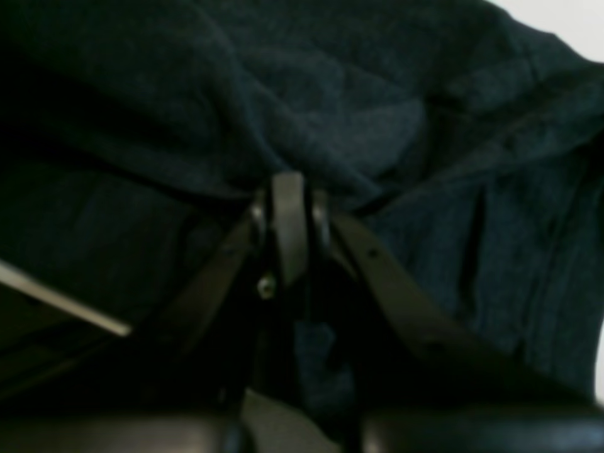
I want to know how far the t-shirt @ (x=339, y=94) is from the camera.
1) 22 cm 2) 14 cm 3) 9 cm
2
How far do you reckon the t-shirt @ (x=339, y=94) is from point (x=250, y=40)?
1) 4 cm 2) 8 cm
1
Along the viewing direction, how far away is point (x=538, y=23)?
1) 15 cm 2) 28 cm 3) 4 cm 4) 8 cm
1
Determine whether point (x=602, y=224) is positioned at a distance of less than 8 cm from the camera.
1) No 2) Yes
1
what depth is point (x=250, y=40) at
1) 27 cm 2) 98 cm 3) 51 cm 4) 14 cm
4
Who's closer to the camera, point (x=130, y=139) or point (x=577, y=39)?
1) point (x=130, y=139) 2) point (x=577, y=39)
1
